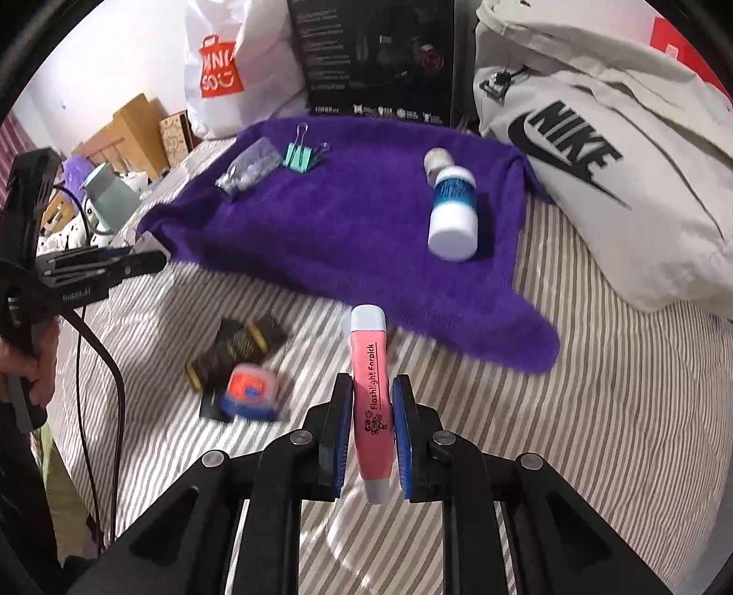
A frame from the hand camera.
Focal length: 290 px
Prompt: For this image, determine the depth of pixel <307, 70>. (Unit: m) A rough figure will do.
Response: The depth is 0.30 meters.

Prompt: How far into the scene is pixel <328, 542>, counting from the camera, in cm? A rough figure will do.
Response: 12 centimeters or so.

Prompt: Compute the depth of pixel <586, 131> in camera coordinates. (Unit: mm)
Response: Approximately 147 millimeters.

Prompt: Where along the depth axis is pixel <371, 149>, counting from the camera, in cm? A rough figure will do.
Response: Approximately 29 centimeters.

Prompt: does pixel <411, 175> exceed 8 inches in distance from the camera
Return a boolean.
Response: true

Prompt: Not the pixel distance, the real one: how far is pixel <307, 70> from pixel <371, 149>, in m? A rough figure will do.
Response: Around 0.17 meters, point to point.

